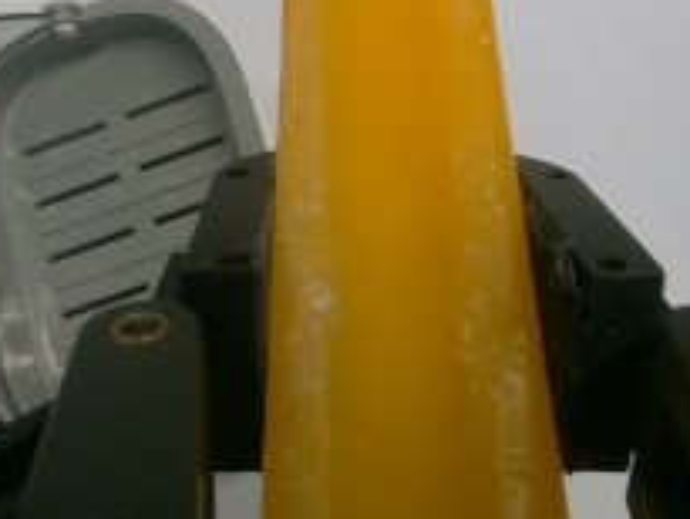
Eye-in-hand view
| the surface at <604, 62>/the yellow-orange bar located at <388, 335> farther from lens | the surface at <604, 62> |
| camera distance the surface at <203, 146> minus the surface at <553, 217> | 113 mm |
| farther from viewpoint the surface at <106, 419> vs the grey slotted oval dish located at <79, 166> | the grey slotted oval dish located at <79, 166> |
| depth to the surface at <38, 1> | 250 mm |
| dist the yellow-orange bar located at <388, 335> to the grey slotted oval dish located at <79, 166> | 153 mm |
| the surface at <297, 342> camera range | 81 mm |
